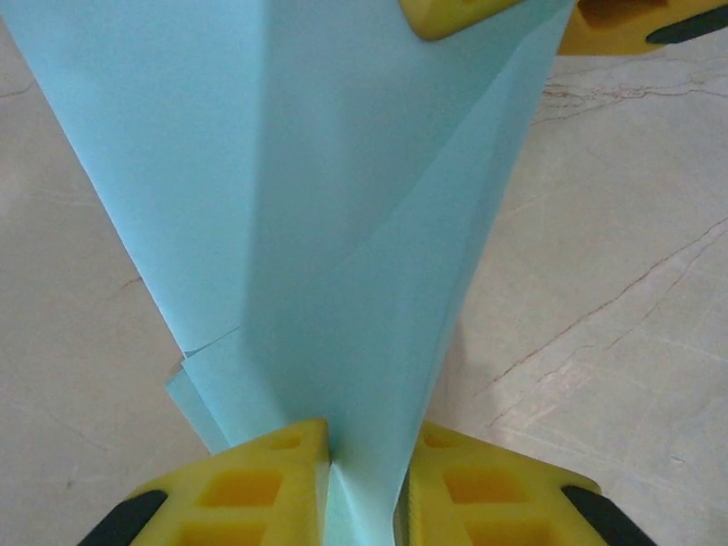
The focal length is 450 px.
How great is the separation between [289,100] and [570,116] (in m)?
0.072

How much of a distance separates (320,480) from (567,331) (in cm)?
6.8

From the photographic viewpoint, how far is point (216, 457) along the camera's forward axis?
0.074 meters

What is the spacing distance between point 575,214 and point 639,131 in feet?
0.100

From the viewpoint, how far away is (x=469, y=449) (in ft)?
0.248

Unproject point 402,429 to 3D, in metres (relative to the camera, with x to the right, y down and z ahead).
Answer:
(0.008, 0.029, 0.083)

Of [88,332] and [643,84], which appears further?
[643,84]

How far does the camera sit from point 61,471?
9.1cm

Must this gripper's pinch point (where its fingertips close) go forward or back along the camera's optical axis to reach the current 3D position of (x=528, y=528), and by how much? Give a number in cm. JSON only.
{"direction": "back", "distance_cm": 3.4}

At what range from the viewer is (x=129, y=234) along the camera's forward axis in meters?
0.097

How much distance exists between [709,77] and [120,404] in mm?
169

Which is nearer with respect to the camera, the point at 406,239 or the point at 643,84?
the point at 406,239

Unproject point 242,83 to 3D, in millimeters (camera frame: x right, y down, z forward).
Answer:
(-26, -43, 100)

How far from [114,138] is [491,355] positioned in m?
0.098

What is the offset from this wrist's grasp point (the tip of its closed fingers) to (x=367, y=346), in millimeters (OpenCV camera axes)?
(1, -20, 1)

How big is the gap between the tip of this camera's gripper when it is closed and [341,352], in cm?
1.9

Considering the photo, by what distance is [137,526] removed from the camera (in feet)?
0.186

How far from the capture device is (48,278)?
0.095 m

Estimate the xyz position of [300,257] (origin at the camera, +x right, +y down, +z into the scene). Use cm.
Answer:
(-1.2, -0.4, 9.7)

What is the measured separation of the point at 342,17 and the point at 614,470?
0.121 meters

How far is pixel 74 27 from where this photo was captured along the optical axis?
96 millimetres

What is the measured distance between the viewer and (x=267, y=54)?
101 millimetres

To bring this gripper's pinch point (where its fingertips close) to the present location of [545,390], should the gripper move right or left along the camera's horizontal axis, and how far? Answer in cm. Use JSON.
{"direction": "right", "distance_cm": 4.3}

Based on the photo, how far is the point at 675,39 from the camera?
2.70 inches
